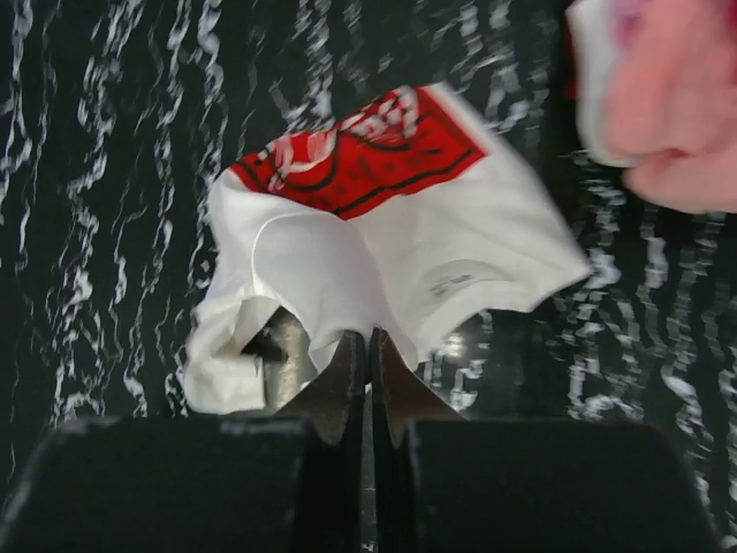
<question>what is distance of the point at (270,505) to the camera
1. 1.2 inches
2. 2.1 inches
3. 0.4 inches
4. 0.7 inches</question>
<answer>1.</answer>
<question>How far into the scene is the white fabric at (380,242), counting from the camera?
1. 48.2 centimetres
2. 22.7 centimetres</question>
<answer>1.</answer>
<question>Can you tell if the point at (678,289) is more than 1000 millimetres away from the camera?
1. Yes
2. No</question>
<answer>2.</answer>
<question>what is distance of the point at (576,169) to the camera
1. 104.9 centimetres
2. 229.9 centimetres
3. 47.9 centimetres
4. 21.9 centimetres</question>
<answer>3.</answer>
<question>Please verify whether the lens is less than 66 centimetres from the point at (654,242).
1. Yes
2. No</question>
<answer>1.</answer>
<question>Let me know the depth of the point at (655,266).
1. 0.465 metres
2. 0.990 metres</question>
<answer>1.</answer>
